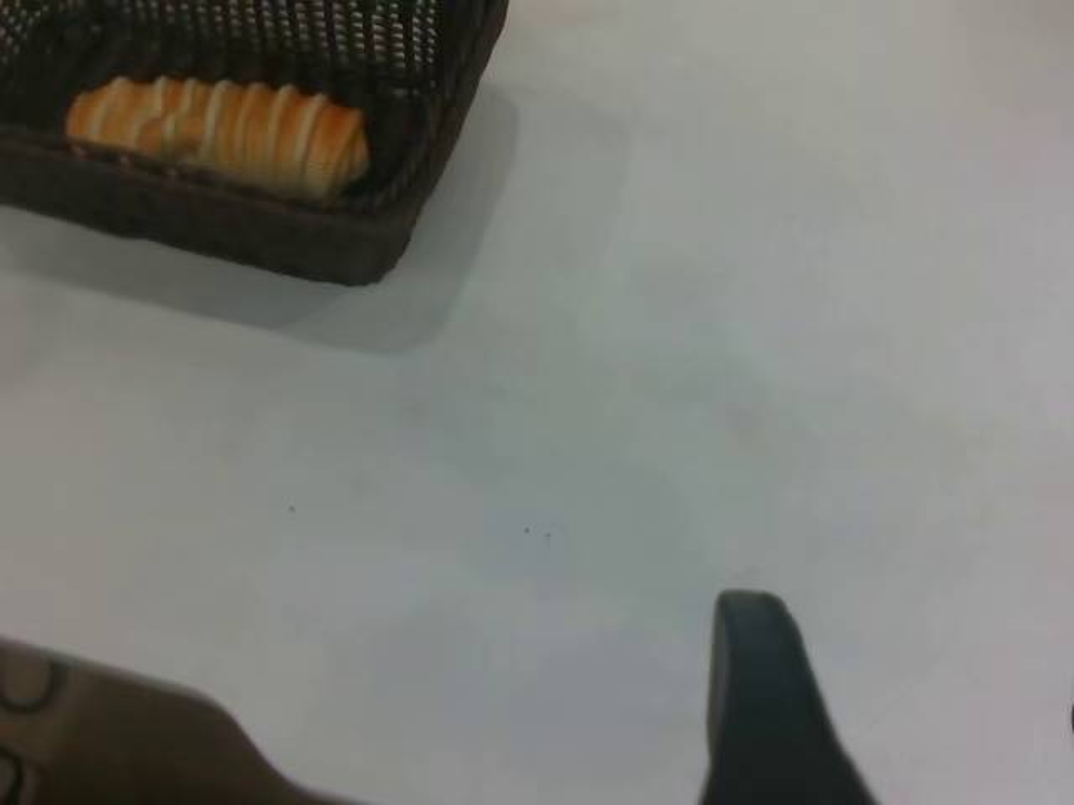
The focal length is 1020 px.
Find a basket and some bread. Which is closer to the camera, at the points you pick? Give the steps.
Basket: pixel (400, 59), depth ≈ 58.2 cm
Bread: pixel (286, 141), depth ≈ 51.2 cm
Depths: 51.2 < 58.2
Closer to the camera: bread
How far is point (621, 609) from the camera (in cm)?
44.6
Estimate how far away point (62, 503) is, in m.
0.47
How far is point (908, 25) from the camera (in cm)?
64.3
